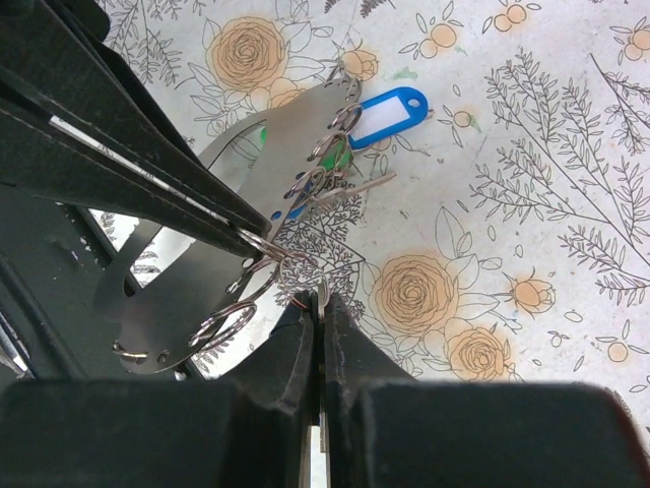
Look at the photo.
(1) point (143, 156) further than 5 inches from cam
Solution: no
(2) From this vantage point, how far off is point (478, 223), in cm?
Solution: about 21.2 centimeters
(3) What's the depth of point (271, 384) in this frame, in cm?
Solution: about 7.5 centimeters
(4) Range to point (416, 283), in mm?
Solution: about 212 millimeters
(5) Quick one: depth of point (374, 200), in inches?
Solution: about 8.5 inches
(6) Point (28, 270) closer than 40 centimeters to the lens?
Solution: yes
